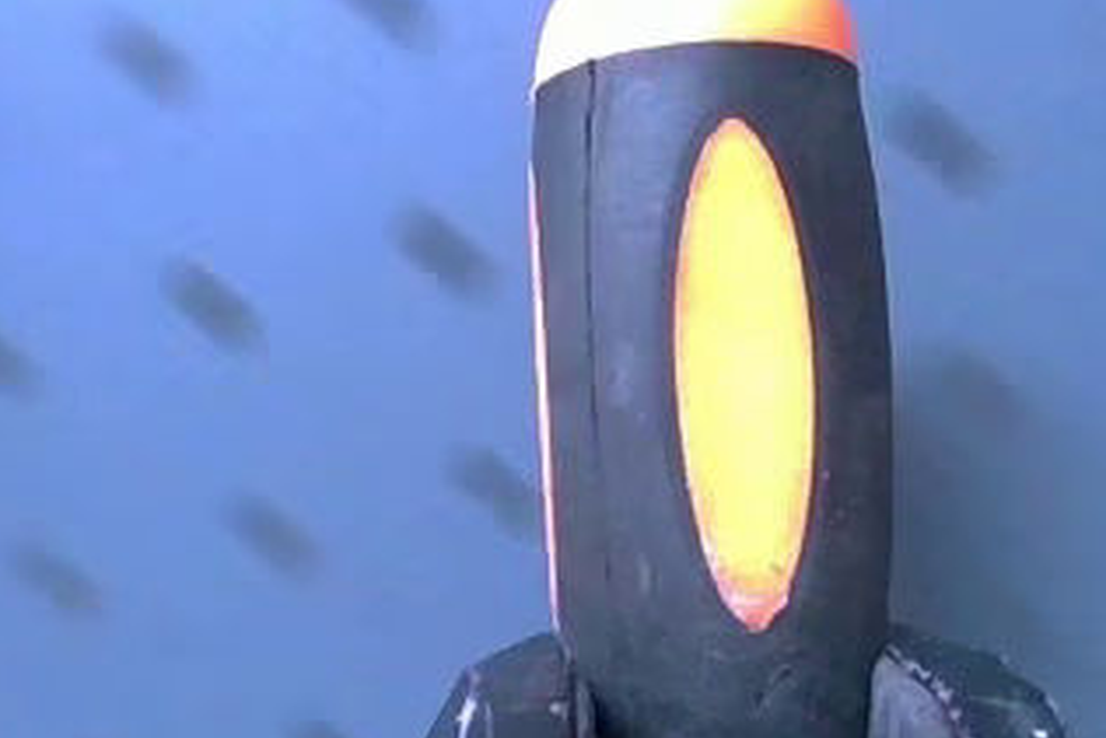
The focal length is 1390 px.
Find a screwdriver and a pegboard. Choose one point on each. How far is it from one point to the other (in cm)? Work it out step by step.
Screwdriver: pixel (701, 187), depth ≈ 8.9 cm
Pegboard: pixel (12, 396), depth ≈ 17.4 cm
Gap in the image plane ≈ 8.1 cm
Depth gap = 17.4 − 8.9 = 8.5 cm
Total distance = √(gap in the image plane² + depth gap²) = √(8.1² + 8.5²) = 11.7 cm
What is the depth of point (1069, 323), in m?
0.161
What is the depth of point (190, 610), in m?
0.177
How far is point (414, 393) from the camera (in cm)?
16.8
